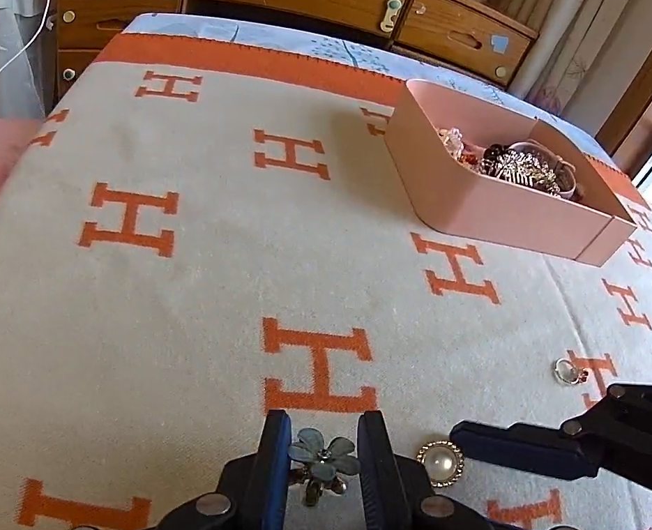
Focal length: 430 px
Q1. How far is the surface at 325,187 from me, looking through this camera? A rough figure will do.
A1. 25 cm

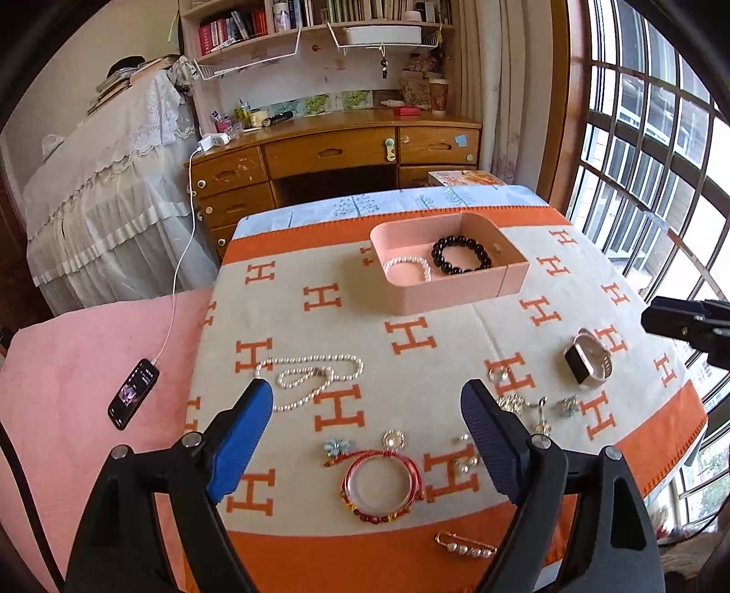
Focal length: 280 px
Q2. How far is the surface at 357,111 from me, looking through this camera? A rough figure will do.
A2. 112 cm

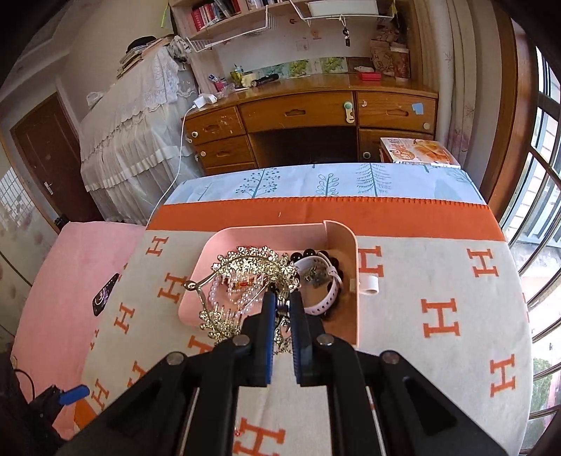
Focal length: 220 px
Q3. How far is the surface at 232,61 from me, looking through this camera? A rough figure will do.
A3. 99 cm

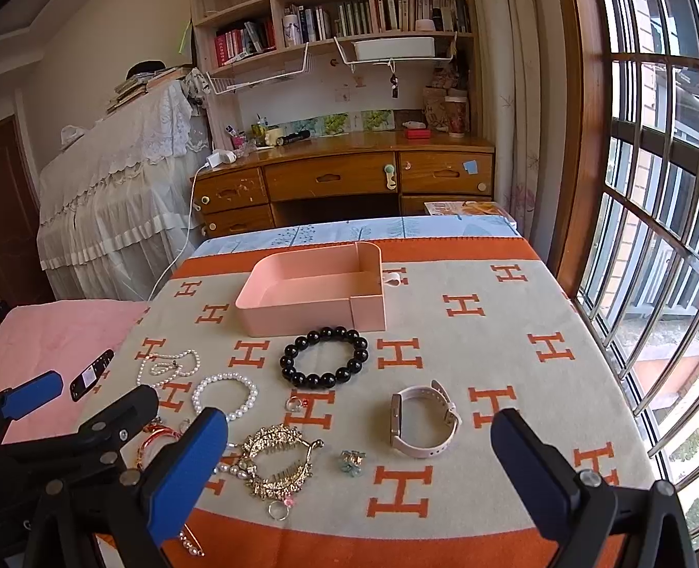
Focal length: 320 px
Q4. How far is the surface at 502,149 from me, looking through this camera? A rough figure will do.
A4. 91 cm

